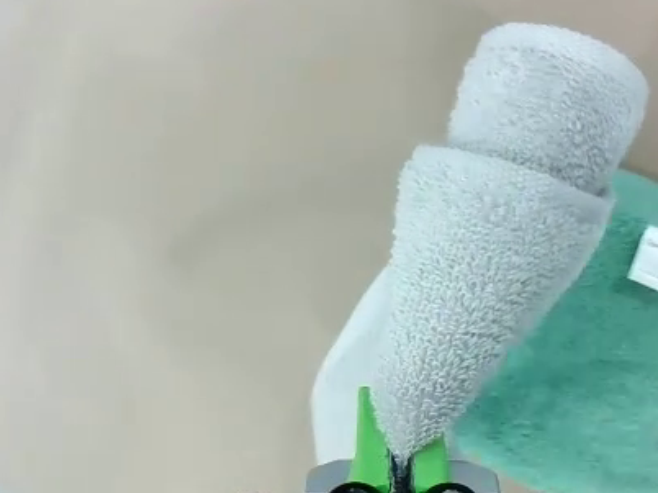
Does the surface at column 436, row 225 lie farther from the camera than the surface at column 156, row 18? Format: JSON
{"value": false}

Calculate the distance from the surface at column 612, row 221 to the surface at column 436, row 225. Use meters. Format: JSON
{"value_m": 0.206}

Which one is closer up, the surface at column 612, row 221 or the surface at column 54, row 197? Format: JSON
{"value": "surface at column 612, row 221"}

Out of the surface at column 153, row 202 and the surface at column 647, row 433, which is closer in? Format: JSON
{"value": "surface at column 647, row 433"}

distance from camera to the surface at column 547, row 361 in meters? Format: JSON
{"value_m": 0.286}

